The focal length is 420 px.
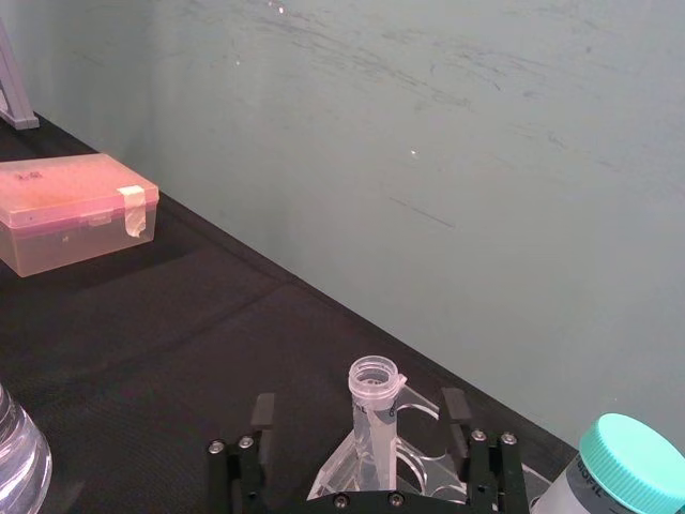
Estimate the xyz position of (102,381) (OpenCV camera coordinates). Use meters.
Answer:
(-0.144, 0.075, 0.253)

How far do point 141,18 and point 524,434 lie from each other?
1020mm

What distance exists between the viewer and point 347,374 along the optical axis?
12.25 inches

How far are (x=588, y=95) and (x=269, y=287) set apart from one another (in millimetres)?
470

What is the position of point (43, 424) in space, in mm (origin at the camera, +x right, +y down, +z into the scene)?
(-159, 89, 222)

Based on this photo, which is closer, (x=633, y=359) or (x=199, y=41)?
(x=633, y=359)

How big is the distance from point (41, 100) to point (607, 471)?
4.928 ft

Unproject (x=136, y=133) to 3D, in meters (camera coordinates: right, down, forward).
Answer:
(-0.496, -0.302, 1.014)

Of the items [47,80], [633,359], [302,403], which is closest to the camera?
[302,403]

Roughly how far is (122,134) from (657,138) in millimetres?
1086

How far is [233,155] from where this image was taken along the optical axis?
34.38 inches

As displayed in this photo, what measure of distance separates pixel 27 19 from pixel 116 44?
0.362 m

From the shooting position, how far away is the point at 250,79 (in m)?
0.788

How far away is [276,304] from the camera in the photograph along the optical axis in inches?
14.12

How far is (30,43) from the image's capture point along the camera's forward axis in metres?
1.119

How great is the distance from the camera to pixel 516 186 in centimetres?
61.2

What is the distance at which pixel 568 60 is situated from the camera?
1.737 ft

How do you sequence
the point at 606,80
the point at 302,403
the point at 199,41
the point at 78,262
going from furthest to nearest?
the point at 199,41
the point at 606,80
the point at 78,262
the point at 302,403

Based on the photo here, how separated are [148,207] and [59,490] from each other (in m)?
0.227

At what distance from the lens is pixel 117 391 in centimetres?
25.0

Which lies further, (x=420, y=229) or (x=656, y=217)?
(x=420, y=229)

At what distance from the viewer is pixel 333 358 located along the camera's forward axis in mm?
321

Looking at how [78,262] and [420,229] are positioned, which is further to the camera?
[420,229]
